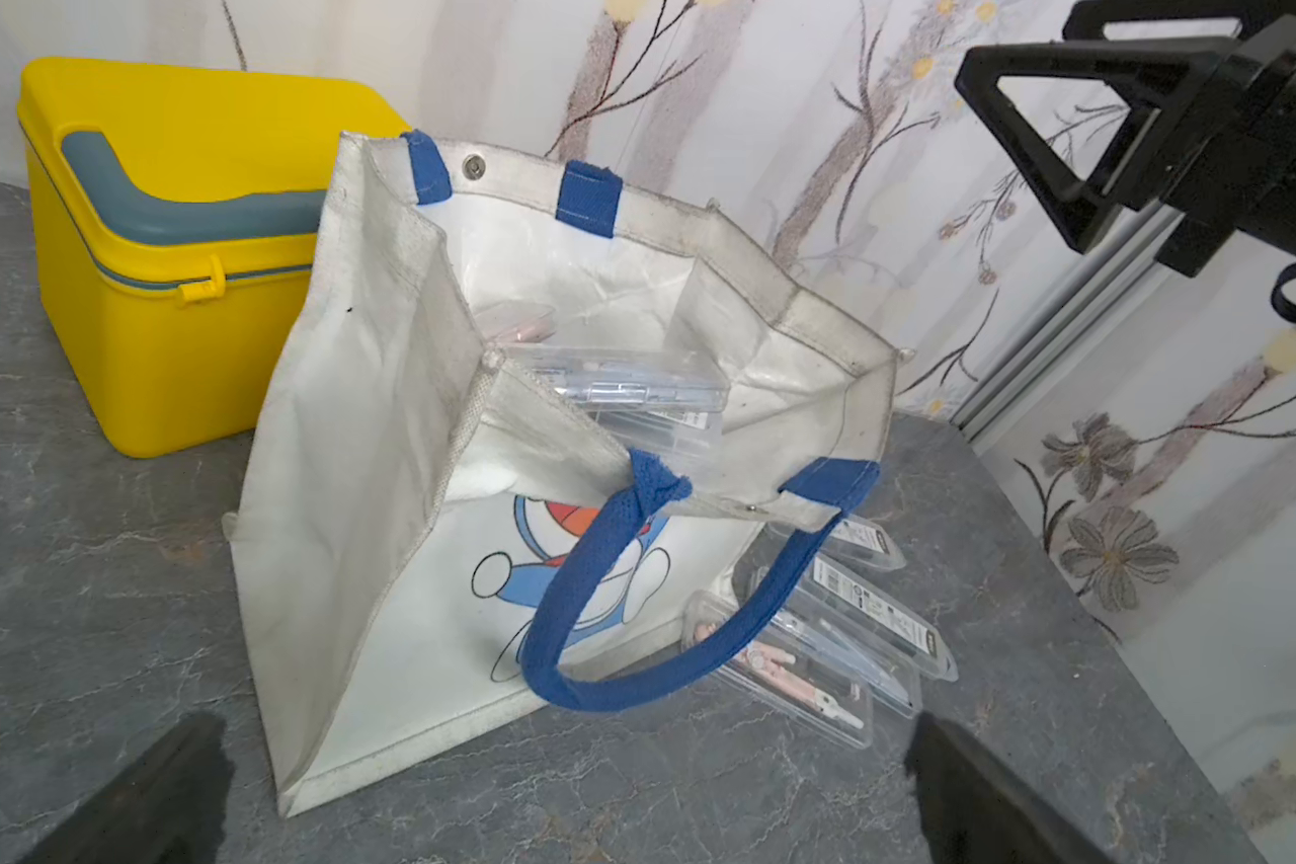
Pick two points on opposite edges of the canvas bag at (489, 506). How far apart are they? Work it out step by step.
Physical size ≈ 27.6 cm
Opposite edges: (256, 434), (785, 598)
Size in pixels = √((785 − 256)² + (598 − 434)²) = 554 px
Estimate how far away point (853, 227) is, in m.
0.693
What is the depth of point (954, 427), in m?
0.837
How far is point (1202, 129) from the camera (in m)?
0.195
